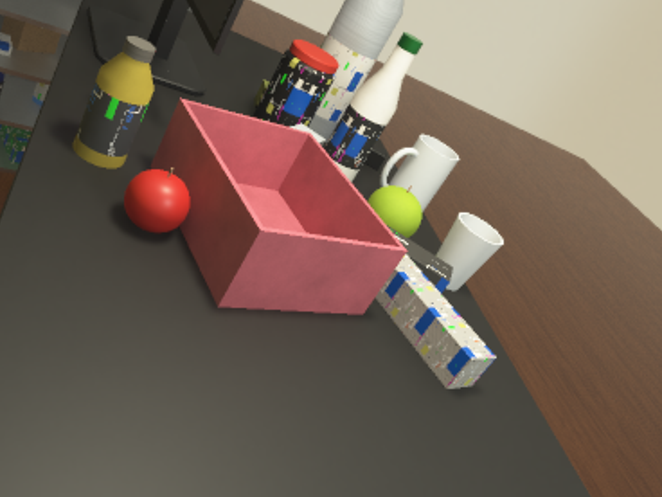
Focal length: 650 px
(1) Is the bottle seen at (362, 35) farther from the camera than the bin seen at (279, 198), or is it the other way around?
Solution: The bottle
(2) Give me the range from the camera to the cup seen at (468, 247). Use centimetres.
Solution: 82.8 centimetres
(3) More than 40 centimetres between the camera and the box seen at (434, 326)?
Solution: Yep
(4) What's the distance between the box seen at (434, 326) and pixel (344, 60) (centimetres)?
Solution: 49.4 centimetres
